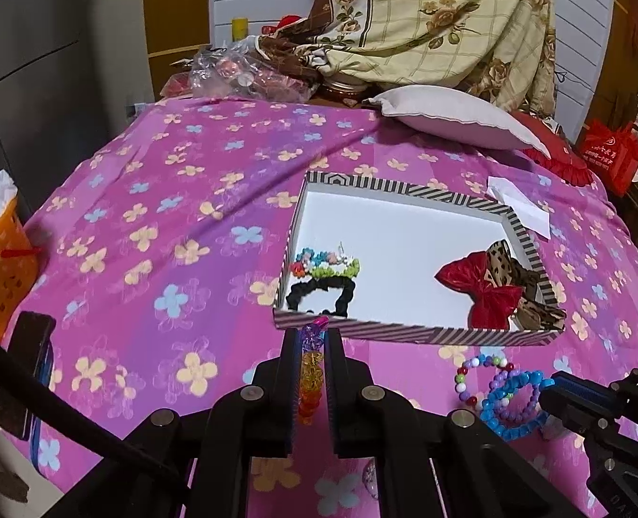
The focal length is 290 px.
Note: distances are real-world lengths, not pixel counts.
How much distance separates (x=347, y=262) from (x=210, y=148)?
14.75 inches

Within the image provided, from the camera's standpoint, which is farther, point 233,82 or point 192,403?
point 233,82

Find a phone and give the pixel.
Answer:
(31, 340)

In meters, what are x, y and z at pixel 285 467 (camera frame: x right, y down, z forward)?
(-0.026, 0.167, 0.188)

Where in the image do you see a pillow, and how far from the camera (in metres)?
[451, 117], 0.489 metres

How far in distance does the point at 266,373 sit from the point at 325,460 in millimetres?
163

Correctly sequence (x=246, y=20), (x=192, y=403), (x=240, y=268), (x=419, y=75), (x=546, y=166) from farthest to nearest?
(x=246, y=20)
(x=419, y=75)
(x=546, y=166)
(x=240, y=268)
(x=192, y=403)

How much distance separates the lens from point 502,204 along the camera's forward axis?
1.278ft

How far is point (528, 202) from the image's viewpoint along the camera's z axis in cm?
44.4

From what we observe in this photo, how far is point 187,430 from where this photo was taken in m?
0.066

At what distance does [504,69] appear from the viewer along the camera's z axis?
0.711 meters

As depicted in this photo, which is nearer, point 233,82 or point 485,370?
point 485,370

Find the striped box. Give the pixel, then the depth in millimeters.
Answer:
[408, 330], 248 millimeters

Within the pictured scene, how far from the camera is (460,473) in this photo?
0.048 m

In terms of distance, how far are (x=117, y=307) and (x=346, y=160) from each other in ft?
1.397

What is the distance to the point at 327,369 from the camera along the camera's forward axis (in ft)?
0.311

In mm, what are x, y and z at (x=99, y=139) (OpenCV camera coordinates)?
(-1144, -633, 1105)

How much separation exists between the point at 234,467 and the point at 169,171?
517mm

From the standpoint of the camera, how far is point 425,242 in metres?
0.367

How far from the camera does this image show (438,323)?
0.287 meters
